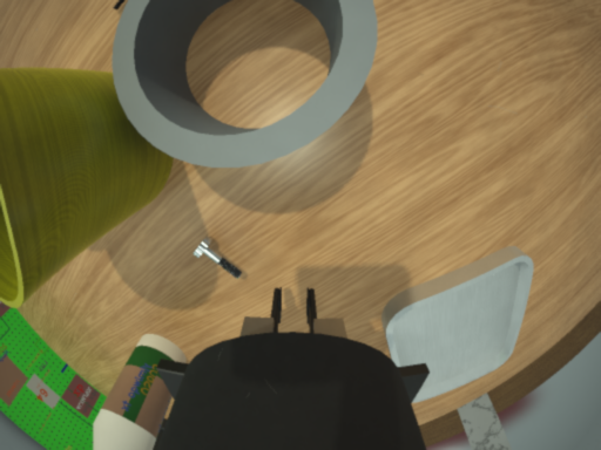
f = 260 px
### how far apart the bolt at column 216, row 257 and the tray at column 460, row 320
(A) 19.2cm
(B) 80.3cm
(C) 9.4cm
(D) 39.3cm
A

### Which lies at the greater depth: the tray at column 460, row 320 or the bolt at column 216, row 257?
(A) the bolt
(B) the tray
B

### how far away is the bottle at column 136, row 399 from the camera in this shot
(A) 75.6cm
(B) 23.7cm
(C) 13.3cm
(D) 42.4cm
C

### what is distance of the mug at column 65, row 171 to the camera
(A) 9.6cm
(B) 5.5cm
B

### What is the distance between the camera and point column 389, row 161?
(A) 20.5cm
(B) 32.3cm
(C) 8.2cm
(D) 13.0cm
D

### Looking at this photo, what's the depth of point column 399, row 176?
(A) 61.9cm
(B) 28.7cm
(C) 133.6cm
(D) 13.3cm
D

### camera to point column 79, row 272 distance pls
(A) 5.0cm
(B) 9.2cm
(C) 17.0cm
C

